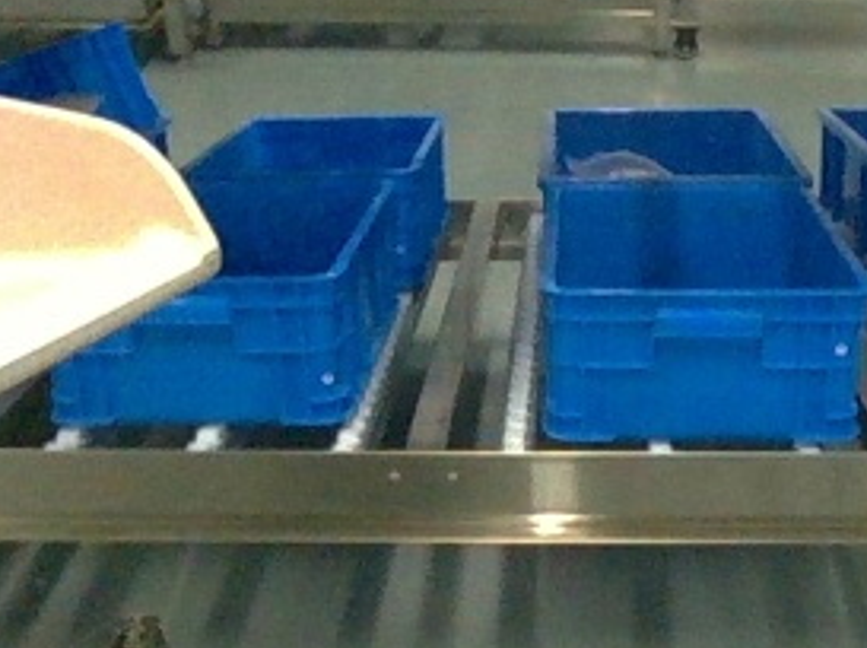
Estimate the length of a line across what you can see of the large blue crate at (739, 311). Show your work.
Actual size ≈ 30.9 cm
Edge pixels: (544, 311), (865, 311)
Size in pixels = 865 − 544 = 321 px
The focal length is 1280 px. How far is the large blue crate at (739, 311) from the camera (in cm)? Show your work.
Depth = focal length × actual size ÷ size in pixels = 1280 × 30.9 ÷ 321 = 123.2 cm
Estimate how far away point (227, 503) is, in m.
1.23
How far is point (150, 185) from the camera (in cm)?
28.8
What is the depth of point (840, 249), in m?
1.36
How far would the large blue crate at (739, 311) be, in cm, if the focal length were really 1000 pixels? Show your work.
Depth = focal length × actual size ÷ size in pixels = 1000 × 30.9 ÷ 321 = 96.3 cm
